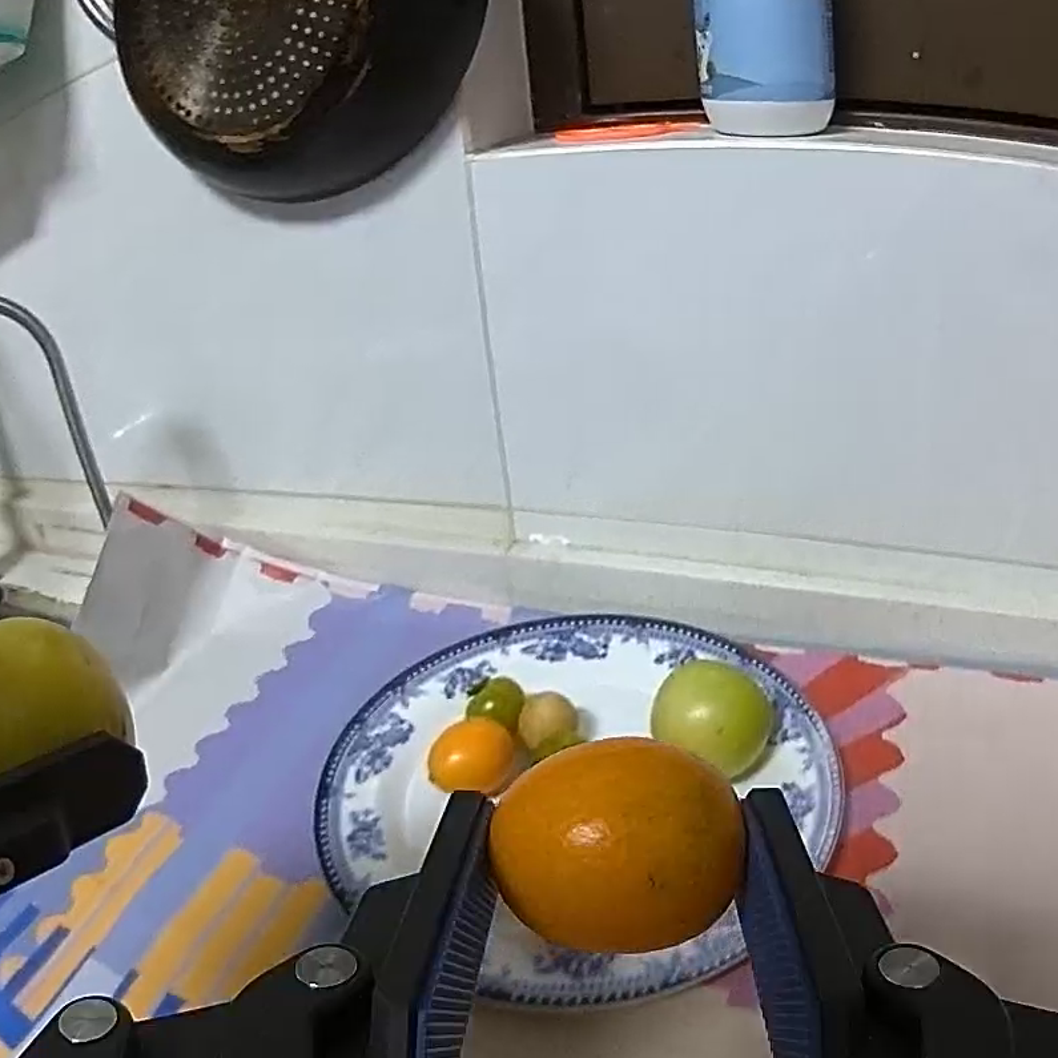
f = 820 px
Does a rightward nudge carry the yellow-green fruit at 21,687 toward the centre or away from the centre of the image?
Toward the centre.
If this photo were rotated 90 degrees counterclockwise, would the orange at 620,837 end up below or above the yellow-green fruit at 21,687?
Above.
